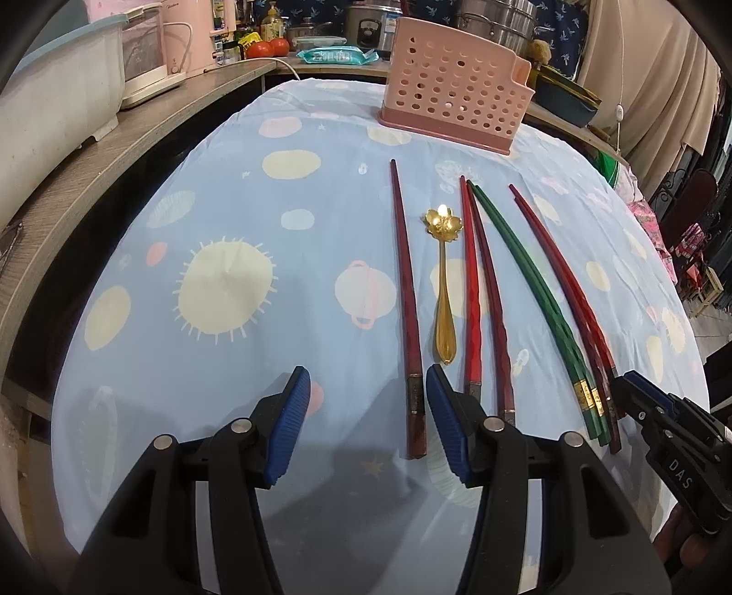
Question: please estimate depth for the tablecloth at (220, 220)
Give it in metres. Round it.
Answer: about 0.17 metres

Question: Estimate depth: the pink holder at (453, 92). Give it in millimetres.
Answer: about 252 millimetres

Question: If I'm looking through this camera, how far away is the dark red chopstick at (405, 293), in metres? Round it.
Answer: about 0.16 metres

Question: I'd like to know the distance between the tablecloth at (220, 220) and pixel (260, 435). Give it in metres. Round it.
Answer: about 0.16 metres

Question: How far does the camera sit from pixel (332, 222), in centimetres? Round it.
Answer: about 18 centimetres

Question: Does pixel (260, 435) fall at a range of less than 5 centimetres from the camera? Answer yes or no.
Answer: no

